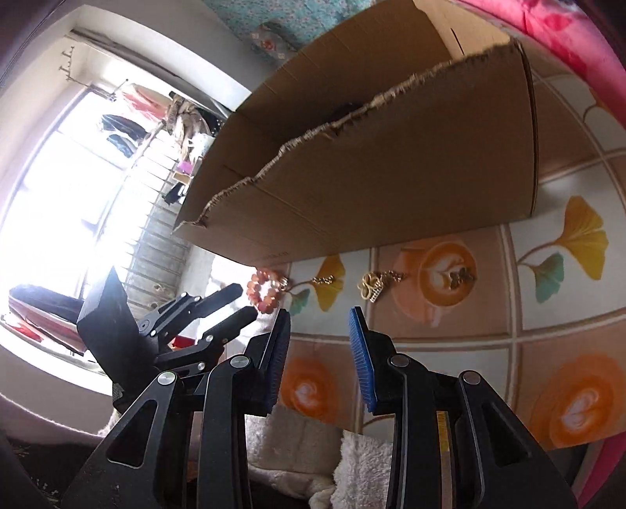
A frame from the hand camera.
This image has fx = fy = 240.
front-most of the point at (x=414, y=280), the point at (x=224, y=376)	The point at (x=224, y=376).
closer to viewer the point at (x=228, y=201) vs the point at (x=286, y=387)	The point at (x=228, y=201).
Distance (the point at (x=414, y=280), the point at (x=214, y=78))	193 centimetres.
farther from lens, the point at (x=214, y=78) or the point at (x=398, y=124)	The point at (x=214, y=78).
d(the point at (x=224, y=376), the point at (x=157, y=83))	258 centimetres.
the point at (x=157, y=83) distance from lens	139 centimetres.
